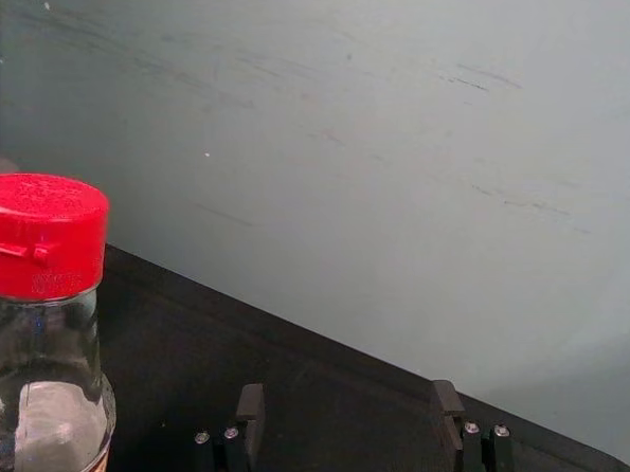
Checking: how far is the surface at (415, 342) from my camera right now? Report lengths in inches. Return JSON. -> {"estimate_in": 27.3}
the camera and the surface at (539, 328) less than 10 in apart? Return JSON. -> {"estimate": false}
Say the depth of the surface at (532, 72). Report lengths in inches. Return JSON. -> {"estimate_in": 21.0}
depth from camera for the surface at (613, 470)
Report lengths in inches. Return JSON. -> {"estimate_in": 13.2}
